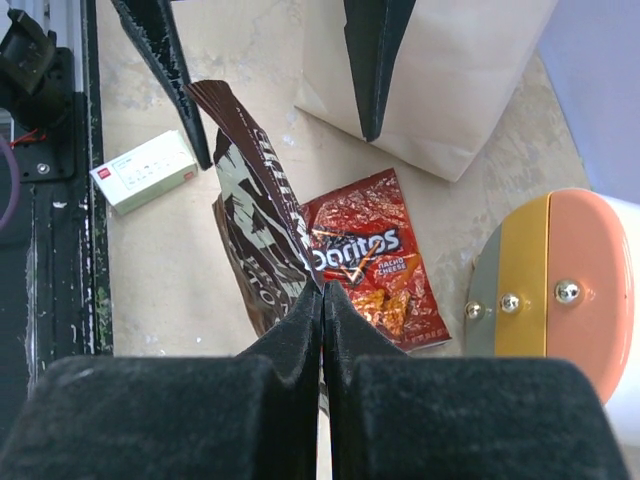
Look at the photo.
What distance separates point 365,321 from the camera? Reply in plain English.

I'd say 10.2 centimetres.

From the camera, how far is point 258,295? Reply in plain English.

The camera is 18.3 centimetres from point 258,295.

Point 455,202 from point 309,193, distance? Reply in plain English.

The distance is about 21.2 centimetres.

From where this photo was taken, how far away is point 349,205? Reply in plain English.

About 51.7 centimetres.

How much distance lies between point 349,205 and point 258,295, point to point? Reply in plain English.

Around 34.9 centimetres, point to point.

